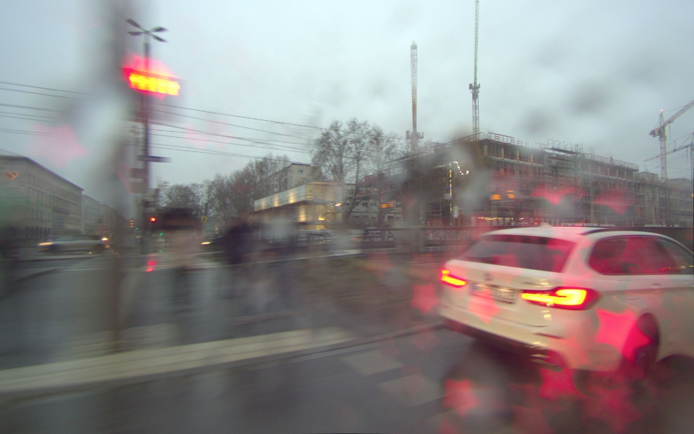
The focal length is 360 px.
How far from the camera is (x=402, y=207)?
78.2 m

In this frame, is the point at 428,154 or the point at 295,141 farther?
the point at 428,154

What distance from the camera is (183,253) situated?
6069 millimetres

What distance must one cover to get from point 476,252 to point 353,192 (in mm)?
65586

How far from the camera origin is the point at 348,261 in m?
13.4

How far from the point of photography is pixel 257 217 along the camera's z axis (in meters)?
5.57

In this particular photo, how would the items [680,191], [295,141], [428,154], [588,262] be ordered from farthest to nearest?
[428,154], [680,191], [295,141], [588,262]

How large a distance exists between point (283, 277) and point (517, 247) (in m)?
3.88

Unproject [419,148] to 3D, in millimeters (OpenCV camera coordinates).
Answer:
(12122, -11795, 61653)

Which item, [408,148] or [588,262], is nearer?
[588,262]

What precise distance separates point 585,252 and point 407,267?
272 inches

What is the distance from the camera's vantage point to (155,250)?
5970mm

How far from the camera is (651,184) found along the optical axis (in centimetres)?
2842

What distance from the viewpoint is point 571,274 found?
3000 millimetres

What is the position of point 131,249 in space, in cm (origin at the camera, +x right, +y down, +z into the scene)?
(-2653, 347, 4318)

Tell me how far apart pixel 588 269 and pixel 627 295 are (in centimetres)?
54

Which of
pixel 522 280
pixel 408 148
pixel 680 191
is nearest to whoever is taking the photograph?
pixel 522 280

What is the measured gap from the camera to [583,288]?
2.97 meters

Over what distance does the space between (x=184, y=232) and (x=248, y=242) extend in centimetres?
148

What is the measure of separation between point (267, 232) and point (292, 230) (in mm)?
449

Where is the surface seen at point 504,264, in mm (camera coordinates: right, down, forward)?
(1243, 346, 2852)

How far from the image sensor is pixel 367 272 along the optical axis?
1036 cm
